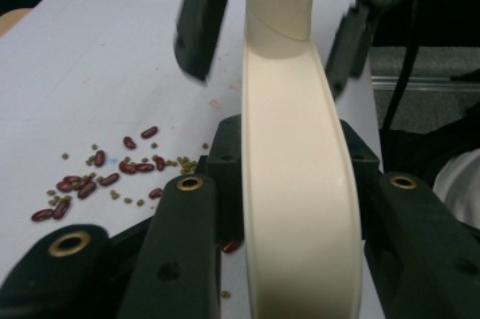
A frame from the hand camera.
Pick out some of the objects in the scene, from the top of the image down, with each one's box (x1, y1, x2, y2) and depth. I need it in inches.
1. red kidney bean: [94, 150, 106, 168]; 10.1 in
2. red kidney bean: [154, 157, 166, 172]; 9.6 in
3. red kidney bean: [119, 161, 137, 174]; 9.7 in
4. red kidney bean: [135, 164, 154, 173]; 9.6 in
5. red kidney bean: [99, 173, 119, 186]; 9.5 in
6. red kidney bean: [63, 176, 82, 184]; 9.6 in
7. red kidney bean: [78, 181, 97, 200]; 9.3 in
8. red kidney bean: [56, 181, 72, 193]; 9.4 in
9. red kidney bean: [52, 201, 71, 220]; 8.8 in
10. red kidney bean: [31, 209, 54, 222]; 8.8 in
11. red kidney bean: [220, 241, 243, 253]; 7.8 in

